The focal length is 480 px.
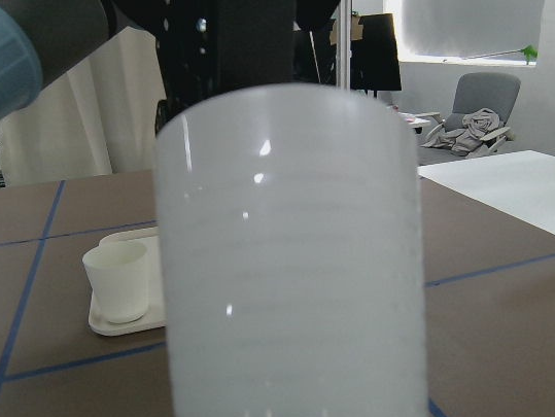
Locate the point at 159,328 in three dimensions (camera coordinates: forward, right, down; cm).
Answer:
(57.2, -14.3, 14.6)

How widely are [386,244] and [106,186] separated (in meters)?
1.096

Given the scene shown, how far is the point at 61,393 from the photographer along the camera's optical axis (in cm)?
47.1

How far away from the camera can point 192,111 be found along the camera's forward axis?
0.481ft

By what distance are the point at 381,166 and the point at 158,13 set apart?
191mm

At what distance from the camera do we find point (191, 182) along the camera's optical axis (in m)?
0.139

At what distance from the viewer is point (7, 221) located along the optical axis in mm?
945

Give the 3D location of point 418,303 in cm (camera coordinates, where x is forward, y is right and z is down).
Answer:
(13.9, 4.1, 2.8)

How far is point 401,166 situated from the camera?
0.146 m

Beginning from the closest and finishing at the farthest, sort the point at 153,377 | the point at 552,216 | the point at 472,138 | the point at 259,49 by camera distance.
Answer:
the point at 259,49 → the point at 153,377 → the point at 552,216 → the point at 472,138

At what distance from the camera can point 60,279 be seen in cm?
70.3

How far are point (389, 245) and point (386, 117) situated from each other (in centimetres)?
4.1

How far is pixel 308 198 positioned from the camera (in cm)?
12.5

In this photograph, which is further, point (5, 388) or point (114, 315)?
point (114, 315)

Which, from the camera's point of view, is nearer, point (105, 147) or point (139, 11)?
point (139, 11)

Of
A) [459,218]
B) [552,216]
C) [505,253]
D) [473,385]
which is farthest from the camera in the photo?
[552,216]

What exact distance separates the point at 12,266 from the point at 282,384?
768 mm

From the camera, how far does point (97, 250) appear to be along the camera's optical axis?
0.587 metres

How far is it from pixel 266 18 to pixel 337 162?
109 mm

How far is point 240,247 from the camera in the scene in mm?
123

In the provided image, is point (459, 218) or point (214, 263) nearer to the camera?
point (214, 263)

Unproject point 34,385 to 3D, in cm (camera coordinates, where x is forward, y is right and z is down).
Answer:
(48.5, -25.1, 18.3)

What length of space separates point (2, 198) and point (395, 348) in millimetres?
1181
